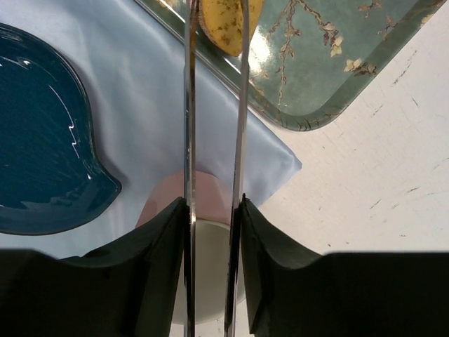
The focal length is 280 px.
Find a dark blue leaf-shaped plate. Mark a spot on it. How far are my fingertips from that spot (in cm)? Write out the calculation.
Where the fingertips would meet: pixel (213, 203), depth ≈ 14.9 cm
Dark blue leaf-shaped plate: pixel (57, 187), depth ≈ 22.7 cm
Forward = object depth - fingertip depth = 22.7 - 14.9 = 7.8 cm
Right of the fingertips ≈ -13.3 cm
Down from the fingertips ≈ -0.4 cm
Straight-line distance = √(forward² + right² + down²) = √(7.8² + (-13.3)² + (-0.4)²) = 15.4 cm
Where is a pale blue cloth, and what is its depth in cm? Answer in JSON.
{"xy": [127, 60], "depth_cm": 21.7}
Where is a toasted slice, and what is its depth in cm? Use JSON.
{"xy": [220, 15], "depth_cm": 17.9}
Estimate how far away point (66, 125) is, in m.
0.210
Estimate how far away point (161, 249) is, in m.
0.085
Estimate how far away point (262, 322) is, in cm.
7.1
